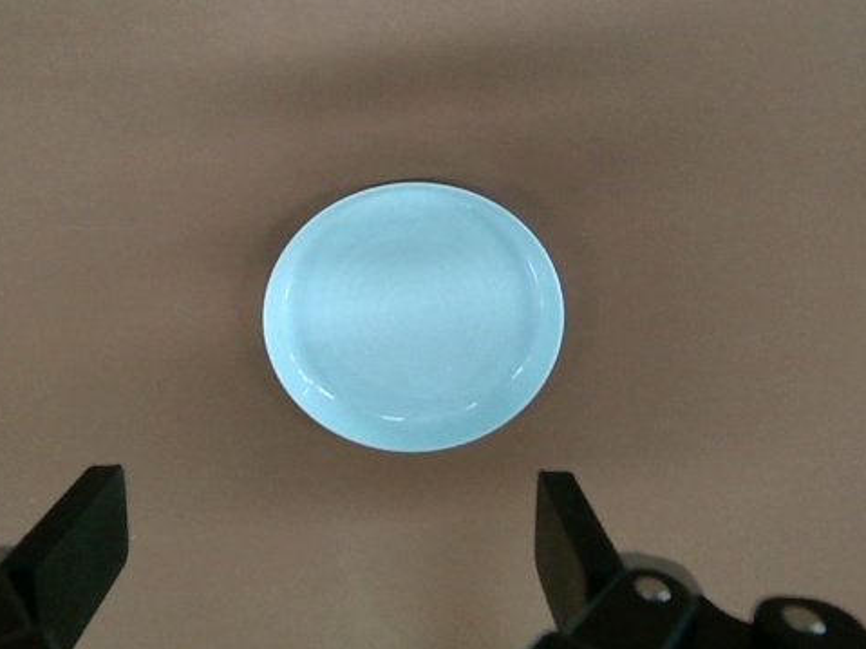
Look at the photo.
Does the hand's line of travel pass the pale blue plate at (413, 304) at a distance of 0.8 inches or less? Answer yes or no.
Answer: no
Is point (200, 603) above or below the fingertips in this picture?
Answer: below
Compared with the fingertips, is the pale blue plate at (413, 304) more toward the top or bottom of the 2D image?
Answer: top
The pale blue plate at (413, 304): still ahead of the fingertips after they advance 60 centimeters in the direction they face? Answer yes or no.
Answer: no
